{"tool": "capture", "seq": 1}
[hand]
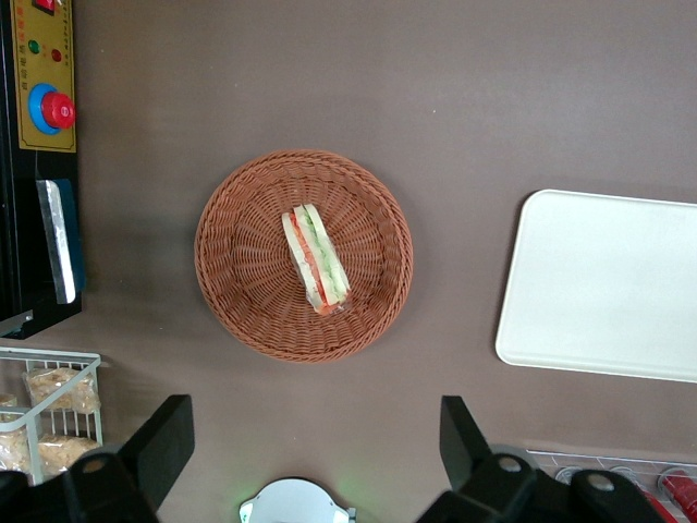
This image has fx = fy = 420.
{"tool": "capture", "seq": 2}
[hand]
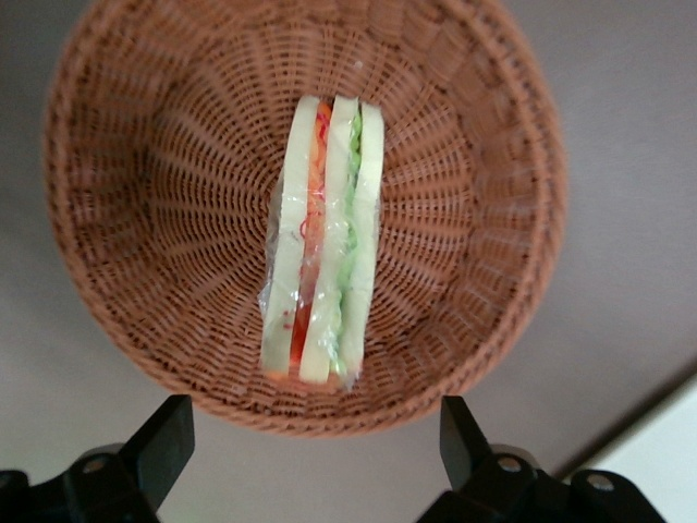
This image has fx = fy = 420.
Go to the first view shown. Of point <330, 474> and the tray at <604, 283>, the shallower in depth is the tray at <604, 283>.
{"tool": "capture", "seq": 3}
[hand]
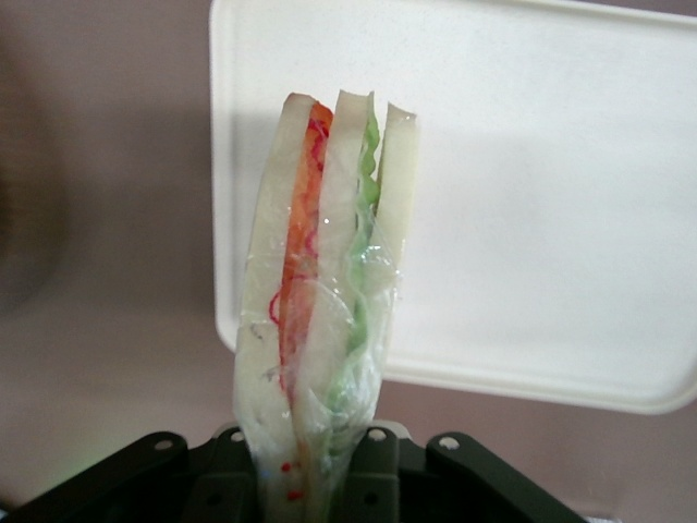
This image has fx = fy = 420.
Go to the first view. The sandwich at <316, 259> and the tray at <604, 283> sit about 42.3 cm from each other.
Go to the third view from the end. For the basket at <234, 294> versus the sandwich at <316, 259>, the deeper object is the basket.
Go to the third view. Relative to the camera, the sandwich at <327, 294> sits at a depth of 11.6 cm.
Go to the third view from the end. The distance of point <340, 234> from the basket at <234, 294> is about 17.7 cm.
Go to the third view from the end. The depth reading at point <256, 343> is 60.0 cm.
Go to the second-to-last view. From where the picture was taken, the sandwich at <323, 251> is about 19.7 cm away.
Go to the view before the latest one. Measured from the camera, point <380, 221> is 27.0 cm away.
